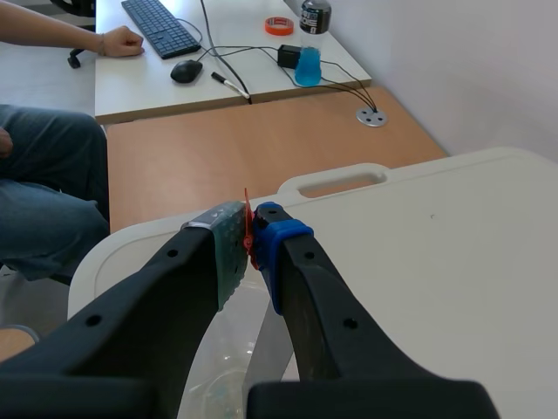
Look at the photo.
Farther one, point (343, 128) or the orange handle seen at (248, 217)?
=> Point (343, 128) is more distant.
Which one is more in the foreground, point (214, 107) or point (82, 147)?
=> Point (214, 107) is nearer the lens.
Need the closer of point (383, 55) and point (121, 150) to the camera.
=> Going with point (121, 150).
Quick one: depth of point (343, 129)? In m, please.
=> 0.769 m or so.
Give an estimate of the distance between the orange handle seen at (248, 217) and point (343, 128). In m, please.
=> Roughly 0.684 m in a straight line.
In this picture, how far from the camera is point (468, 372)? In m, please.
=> Roughly 0.250 m from the viewpoint.
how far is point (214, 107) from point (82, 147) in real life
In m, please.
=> That's roughly 0.532 m.
